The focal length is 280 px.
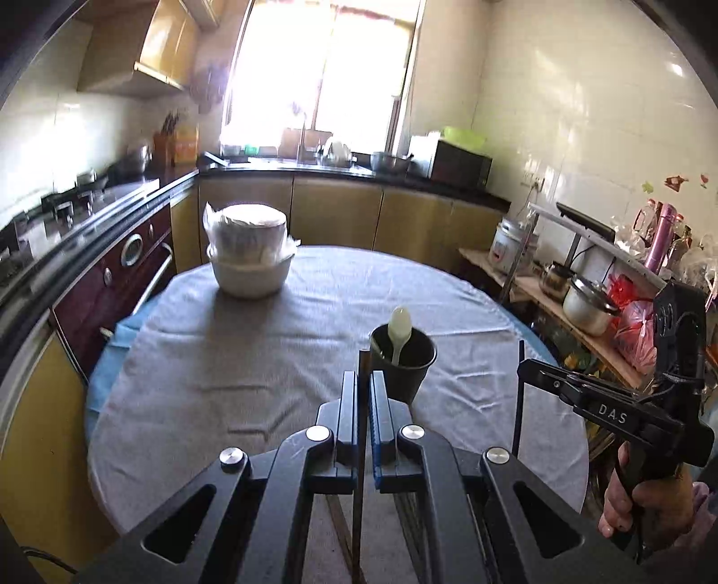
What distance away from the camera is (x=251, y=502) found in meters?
0.06

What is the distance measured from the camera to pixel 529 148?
3.989 feet

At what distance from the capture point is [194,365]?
1.156 feet

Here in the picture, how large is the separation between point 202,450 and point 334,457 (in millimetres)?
275

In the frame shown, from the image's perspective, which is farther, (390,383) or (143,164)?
(143,164)

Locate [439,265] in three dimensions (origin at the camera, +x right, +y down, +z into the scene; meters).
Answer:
(0.482, -0.255, 1.575)

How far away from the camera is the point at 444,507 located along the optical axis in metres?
0.05

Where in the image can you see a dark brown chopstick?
(360,449)

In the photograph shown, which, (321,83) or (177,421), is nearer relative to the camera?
(177,421)

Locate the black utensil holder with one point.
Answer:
[403, 363]

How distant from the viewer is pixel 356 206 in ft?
4.07

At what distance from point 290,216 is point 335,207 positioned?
21.5cm

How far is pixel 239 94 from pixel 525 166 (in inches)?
71.38

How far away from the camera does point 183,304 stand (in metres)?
0.46

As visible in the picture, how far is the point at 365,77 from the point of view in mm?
1353

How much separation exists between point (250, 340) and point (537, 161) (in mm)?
1706

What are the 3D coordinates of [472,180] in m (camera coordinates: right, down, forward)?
(0.721, -0.807, 1.504)

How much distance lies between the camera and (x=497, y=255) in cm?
124.1

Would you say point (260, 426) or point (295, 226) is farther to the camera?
point (295, 226)
